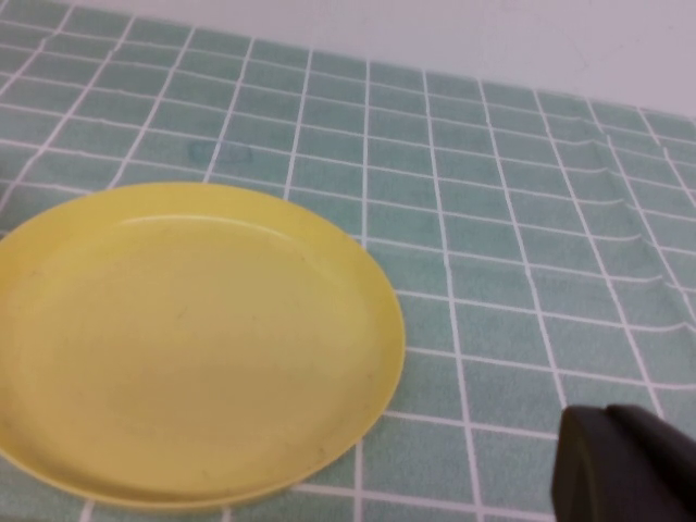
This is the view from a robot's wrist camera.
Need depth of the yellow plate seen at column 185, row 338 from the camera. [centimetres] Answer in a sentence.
The image puts the yellow plate seen at column 185, row 338 at a depth of 30.0cm.
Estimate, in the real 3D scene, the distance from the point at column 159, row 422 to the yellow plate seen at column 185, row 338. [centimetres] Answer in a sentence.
In the real scene, the point at column 159, row 422 and the yellow plate seen at column 185, row 338 are separated by 4.5cm, point to point.
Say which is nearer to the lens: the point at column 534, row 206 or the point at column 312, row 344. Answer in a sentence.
In this photo, of the point at column 534, row 206 and the point at column 312, row 344, the one closer to the camera is the point at column 312, row 344.
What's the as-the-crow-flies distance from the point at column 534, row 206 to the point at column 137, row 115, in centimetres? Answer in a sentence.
The straight-line distance between the point at column 534, row 206 and the point at column 137, row 115 is 26.2cm.
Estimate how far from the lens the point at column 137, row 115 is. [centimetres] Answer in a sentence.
Seen from the camera, the point at column 137, row 115 lies at a depth of 42.4cm.
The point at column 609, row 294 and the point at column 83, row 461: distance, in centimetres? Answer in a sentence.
The point at column 83, row 461 lies at a distance from the point at column 609, row 294 of about 28.7cm.
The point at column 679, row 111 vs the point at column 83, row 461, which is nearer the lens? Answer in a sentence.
Of the point at column 679, row 111 and the point at column 83, row 461, the one in front from the camera's view is the point at column 83, row 461.
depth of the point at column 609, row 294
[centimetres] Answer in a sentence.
From the lens, the point at column 609, row 294 is about 37.7cm away.
